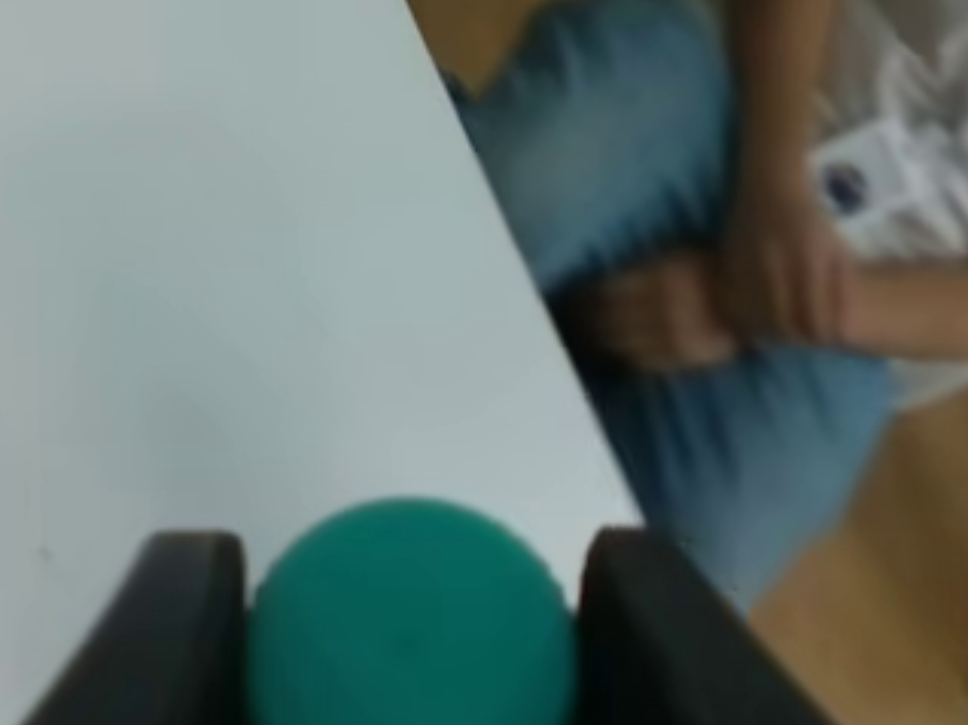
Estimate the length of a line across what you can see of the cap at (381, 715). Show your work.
Actual span ≈ 1.9 cm
Opposite edges: (251, 715), (573, 715)
Span in the image = 573 - 251 = 322 px
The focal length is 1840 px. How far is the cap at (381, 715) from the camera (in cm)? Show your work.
Distance from the camera = focal length × actual span / span in the image = 1840 × 1.9 / 322 = 10.9 cm
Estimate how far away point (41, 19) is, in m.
0.519
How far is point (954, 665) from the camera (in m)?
2.190
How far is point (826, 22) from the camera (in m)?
1.237
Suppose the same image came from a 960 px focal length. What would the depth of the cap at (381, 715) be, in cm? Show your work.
Distance from the camera = focal length × actual span / span in the image = 960 × 1.9 / 322 = 5.7 cm
